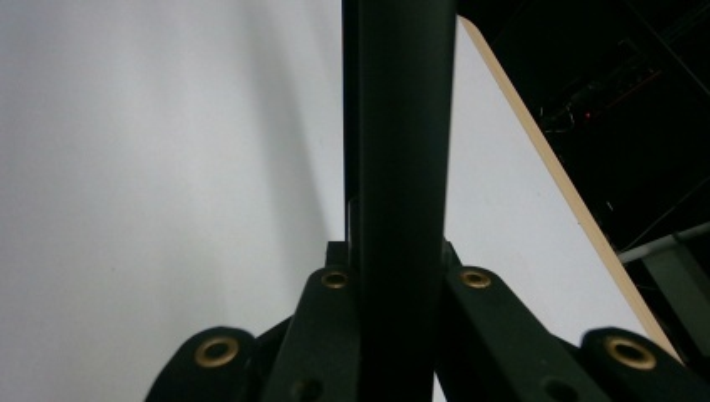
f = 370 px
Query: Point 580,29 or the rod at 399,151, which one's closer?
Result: the rod at 399,151
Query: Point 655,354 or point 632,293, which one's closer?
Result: point 655,354
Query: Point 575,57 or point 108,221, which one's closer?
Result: point 108,221
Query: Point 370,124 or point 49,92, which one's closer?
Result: point 370,124
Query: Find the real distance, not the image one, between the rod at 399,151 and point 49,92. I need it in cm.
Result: about 20.1 cm
